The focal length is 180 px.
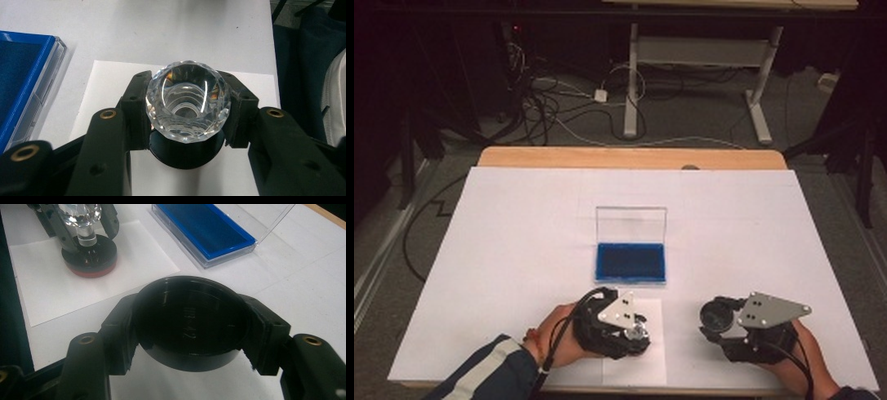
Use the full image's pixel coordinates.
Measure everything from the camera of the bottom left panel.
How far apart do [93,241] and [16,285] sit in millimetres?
82

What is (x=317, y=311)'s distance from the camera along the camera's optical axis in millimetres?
201

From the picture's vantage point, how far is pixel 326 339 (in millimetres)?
180

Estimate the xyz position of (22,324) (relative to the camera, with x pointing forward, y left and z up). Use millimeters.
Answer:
(146, 125, -19)

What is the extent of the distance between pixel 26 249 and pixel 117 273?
4.03 inches

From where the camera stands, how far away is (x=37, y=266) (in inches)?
7.05

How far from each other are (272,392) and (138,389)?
107mm

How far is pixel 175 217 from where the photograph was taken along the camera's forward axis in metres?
0.24

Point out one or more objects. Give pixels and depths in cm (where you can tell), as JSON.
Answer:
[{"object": "small white paper sheet", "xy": [53, 290], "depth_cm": 16.7}, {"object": "black round cap", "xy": [189, 321]}]

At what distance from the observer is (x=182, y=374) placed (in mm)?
140

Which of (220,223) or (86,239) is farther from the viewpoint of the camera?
(220,223)

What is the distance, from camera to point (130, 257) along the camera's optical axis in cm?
20.5

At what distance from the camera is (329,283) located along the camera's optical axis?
0.23 metres

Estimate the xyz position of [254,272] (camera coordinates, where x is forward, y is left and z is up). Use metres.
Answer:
(0.222, -0.102, 0.037)

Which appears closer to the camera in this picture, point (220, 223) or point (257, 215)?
point (220, 223)

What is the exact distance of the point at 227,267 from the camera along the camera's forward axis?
0.22 metres

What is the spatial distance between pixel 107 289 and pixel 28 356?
82mm

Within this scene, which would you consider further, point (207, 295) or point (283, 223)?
point (283, 223)
